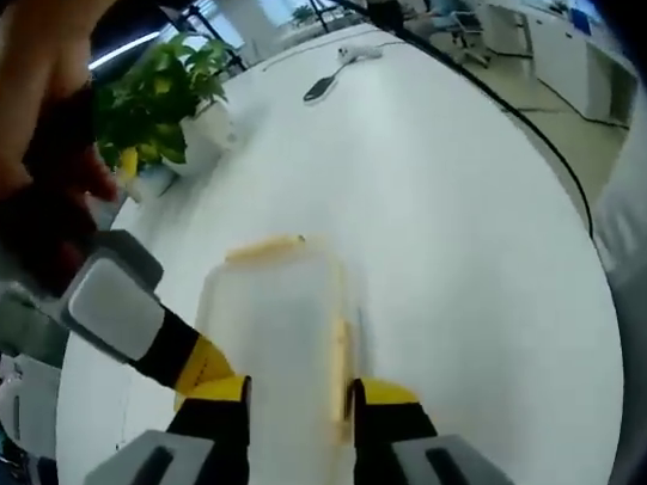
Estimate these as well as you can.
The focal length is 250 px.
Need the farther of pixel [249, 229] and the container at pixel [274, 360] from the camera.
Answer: Pixel [249, 229].
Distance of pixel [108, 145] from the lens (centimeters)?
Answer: Approx. 32.2 cm.
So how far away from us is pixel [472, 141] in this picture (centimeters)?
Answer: Approx. 24.7 cm.
